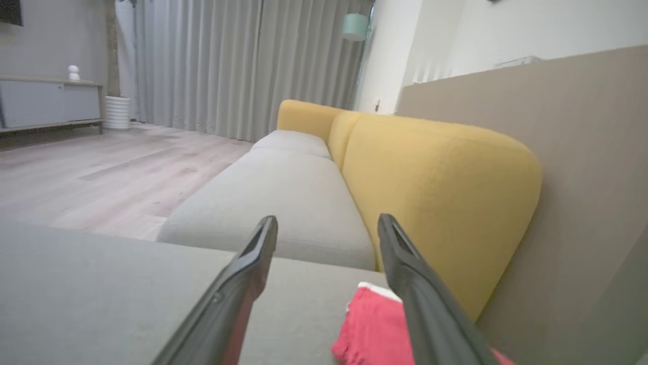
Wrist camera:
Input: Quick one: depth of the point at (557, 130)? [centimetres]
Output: 56.9
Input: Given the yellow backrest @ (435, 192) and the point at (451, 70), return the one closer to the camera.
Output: yellow backrest @ (435, 192)
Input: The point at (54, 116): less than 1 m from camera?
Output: nope
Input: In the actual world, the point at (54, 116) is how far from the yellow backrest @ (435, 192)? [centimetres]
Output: 289.6
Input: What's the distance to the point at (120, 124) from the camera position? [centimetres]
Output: 276.5
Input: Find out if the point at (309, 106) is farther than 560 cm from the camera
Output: nope
